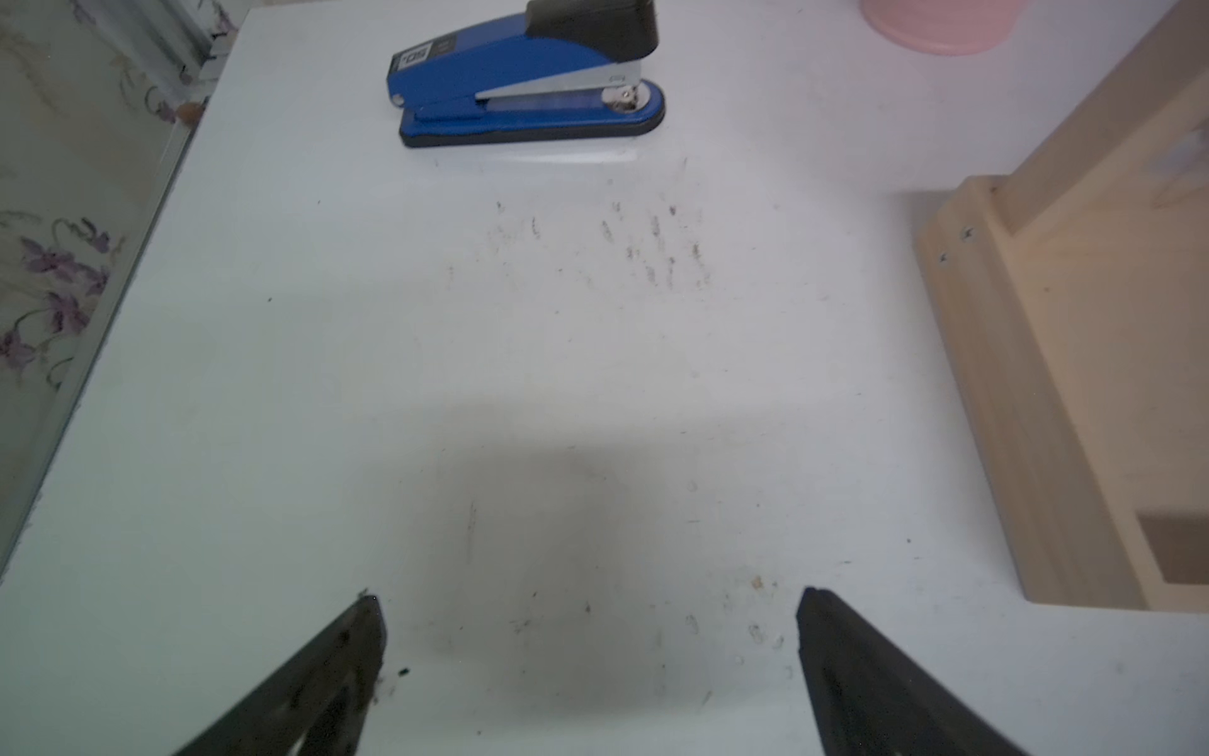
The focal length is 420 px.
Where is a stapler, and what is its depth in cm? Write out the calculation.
Pixel: (535, 74)
Edge pixels: (386, 78), (640, 64)
Size in pixels = sqrt((640 - 386)^2 + (78 - 64)^2) = 254 px
True size: about 13.7 cm
Depth = focal length * true size / size in pixels = 420 * 13.7 / 254 = 22.7 cm
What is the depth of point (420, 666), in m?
0.148
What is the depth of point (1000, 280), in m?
0.158
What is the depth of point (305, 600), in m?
0.158
